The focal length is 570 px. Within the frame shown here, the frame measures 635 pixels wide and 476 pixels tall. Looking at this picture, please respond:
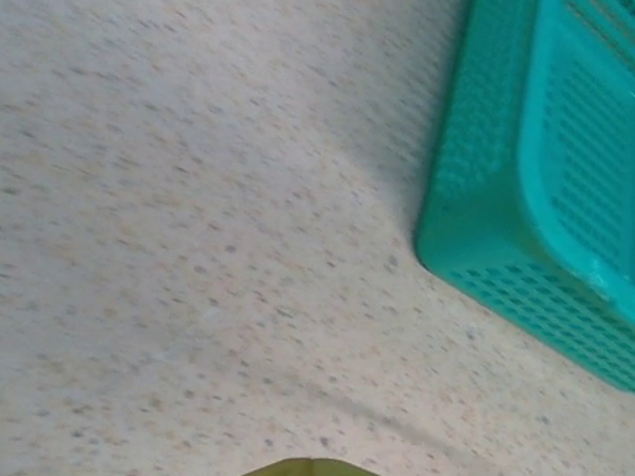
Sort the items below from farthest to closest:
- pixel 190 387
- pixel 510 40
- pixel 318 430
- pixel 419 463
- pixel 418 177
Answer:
pixel 418 177
pixel 510 40
pixel 419 463
pixel 318 430
pixel 190 387

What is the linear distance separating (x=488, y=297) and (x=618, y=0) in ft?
1.00

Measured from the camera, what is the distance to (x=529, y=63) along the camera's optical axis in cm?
24.4

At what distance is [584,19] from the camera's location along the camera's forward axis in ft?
1.57

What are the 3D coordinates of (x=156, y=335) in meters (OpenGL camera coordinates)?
(-0.065, -0.039, -0.227)

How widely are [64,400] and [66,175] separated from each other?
89 millimetres

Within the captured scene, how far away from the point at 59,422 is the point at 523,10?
0.910ft

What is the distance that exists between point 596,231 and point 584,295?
0.18 metres

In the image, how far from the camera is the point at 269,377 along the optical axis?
9.71 inches

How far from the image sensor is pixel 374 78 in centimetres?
34.7

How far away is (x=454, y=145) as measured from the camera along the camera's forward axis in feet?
1.06

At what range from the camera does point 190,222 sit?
0.827 feet

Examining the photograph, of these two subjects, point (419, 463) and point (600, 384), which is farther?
point (600, 384)

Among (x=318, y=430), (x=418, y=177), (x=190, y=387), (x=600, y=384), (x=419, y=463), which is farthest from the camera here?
(x=600, y=384)

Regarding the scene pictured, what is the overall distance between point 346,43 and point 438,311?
0.544 ft

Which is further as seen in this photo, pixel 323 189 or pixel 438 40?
pixel 438 40

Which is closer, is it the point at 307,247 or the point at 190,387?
the point at 190,387

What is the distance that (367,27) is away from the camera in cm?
35.9

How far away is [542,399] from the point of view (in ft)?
1.10

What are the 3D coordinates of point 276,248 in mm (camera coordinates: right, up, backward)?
(-20, -5, -271)

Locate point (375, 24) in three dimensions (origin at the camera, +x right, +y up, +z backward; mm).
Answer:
(36, 133, -365)

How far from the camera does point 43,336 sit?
204 millimetres

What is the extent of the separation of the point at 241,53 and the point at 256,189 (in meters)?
0.08
